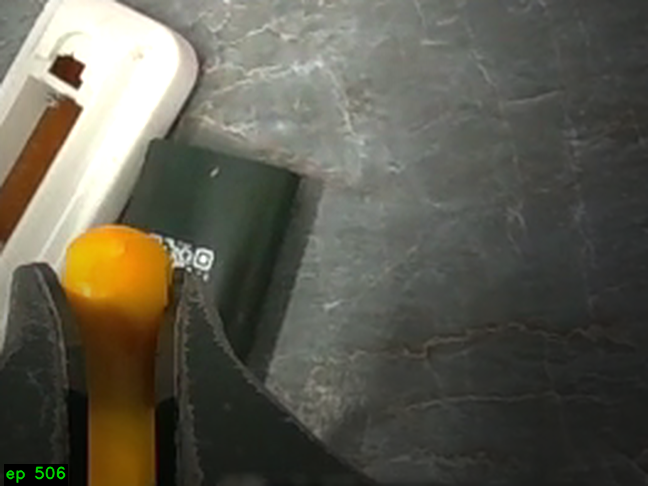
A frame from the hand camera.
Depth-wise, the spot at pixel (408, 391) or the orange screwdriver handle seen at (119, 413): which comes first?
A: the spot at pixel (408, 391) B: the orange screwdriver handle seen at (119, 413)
B: the orange screwdriver handle seen at (119, 413)
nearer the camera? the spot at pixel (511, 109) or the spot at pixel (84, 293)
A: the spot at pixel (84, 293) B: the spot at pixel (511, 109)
A: the spot at pixel (84, 293)
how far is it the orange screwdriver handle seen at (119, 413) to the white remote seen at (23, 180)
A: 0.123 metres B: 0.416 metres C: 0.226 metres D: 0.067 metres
A: 0.123 metres
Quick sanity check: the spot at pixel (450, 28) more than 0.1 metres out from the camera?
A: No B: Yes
B: Yes
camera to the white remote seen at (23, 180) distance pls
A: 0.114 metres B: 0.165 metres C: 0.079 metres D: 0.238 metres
D: 0.238 metres
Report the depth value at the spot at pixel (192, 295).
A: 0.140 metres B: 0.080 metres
A: 0.140 metres
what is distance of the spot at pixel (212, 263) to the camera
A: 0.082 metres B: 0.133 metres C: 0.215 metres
C: 0.215 metres
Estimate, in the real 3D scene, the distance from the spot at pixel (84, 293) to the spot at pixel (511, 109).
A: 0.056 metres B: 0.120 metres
B: 0.120 metres
